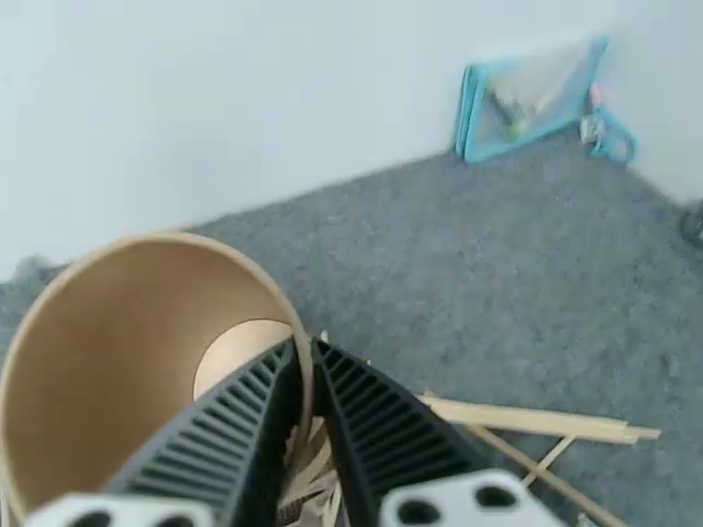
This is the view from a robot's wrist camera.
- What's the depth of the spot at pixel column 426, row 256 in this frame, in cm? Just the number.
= 54.7
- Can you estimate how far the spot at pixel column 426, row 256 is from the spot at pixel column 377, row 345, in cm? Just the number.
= 13.1
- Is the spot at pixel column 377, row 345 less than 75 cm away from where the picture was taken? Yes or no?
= Yes
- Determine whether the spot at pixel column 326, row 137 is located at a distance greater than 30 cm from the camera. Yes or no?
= Yes
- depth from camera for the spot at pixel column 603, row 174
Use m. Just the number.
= 0.689
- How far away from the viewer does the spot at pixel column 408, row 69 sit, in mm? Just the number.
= 553
